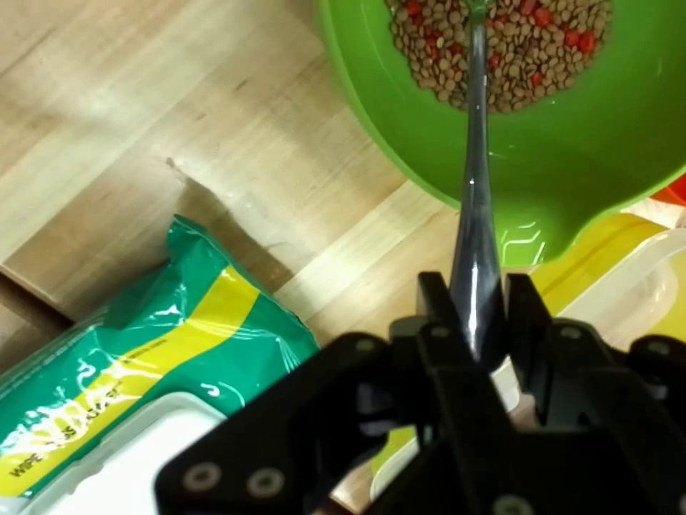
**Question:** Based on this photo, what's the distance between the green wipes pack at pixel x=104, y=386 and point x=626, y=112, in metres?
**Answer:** 0.275

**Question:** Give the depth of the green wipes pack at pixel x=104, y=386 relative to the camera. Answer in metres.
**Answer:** 0.255

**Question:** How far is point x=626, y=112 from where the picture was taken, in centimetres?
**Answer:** 23.5

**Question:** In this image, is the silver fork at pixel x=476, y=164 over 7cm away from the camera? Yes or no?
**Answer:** yes

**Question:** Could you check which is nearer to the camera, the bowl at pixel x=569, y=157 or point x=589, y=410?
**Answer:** point x=589, y=410

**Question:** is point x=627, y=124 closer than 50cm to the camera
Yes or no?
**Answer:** yes

